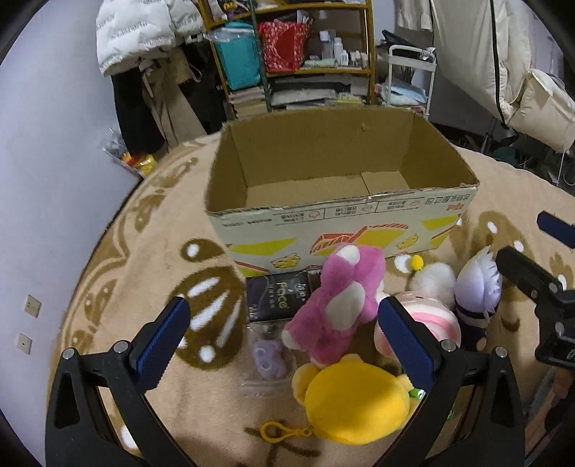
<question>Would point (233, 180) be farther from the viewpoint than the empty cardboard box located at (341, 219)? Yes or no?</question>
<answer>Yes</answer>
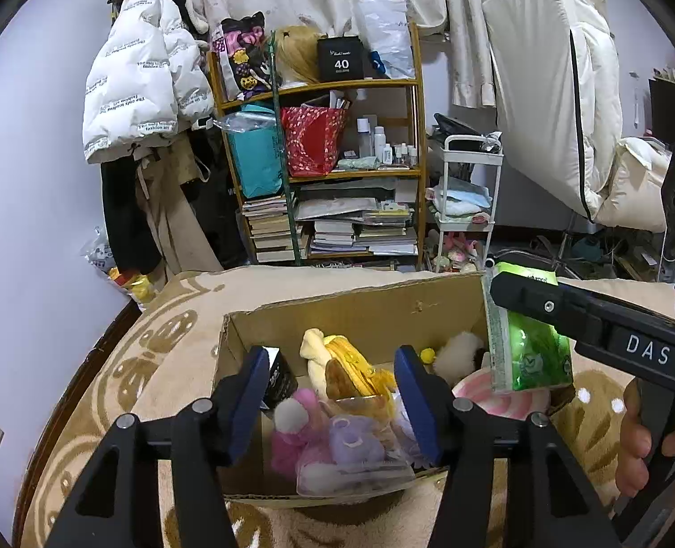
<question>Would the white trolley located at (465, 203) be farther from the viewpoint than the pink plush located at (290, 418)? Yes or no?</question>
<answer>Yes</answer>
